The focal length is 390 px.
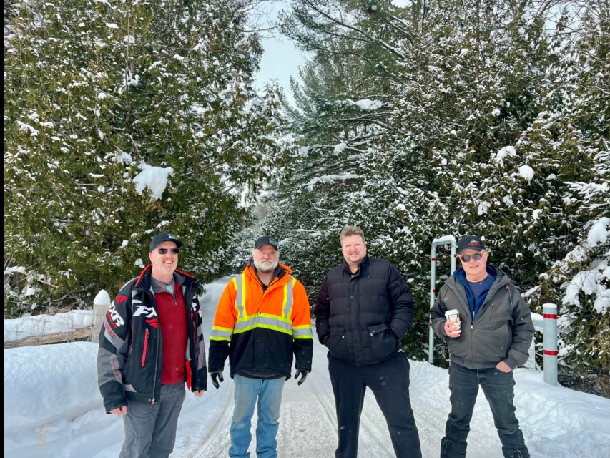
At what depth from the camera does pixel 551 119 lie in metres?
7.70

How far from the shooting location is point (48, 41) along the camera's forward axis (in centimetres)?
843

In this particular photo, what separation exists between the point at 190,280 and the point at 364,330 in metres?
1.55

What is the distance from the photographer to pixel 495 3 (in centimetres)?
1053

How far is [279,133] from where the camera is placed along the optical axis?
11.5m

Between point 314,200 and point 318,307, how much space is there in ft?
47.3

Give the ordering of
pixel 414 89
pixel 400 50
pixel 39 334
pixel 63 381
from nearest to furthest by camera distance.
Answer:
pixel 63 381 < pixel 39 334 < pixel 414 89 < pixel 400 50

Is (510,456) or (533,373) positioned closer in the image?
(510,456)

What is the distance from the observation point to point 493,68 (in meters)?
9.42

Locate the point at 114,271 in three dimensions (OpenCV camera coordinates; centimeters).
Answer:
(-422, 95, 863)

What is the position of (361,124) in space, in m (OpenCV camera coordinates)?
(2.66, -4.89, 18.13)

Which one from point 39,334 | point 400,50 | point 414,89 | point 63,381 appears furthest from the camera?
point 400,50

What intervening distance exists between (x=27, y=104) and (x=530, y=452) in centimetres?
1064

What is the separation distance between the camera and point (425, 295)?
10.4 metres

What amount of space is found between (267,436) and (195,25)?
10.5 m

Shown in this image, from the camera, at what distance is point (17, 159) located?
24.5ft

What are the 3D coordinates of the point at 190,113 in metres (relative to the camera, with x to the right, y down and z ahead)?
(-2.88, -2.91, 9.78)

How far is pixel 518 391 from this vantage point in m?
5.06

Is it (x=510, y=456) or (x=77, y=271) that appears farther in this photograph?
(x=77, y=271)

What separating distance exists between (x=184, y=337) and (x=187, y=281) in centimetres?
46

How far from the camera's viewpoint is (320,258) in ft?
59.9

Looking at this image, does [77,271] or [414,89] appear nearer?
[77,271]

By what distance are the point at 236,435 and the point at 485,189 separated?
25.3 feet
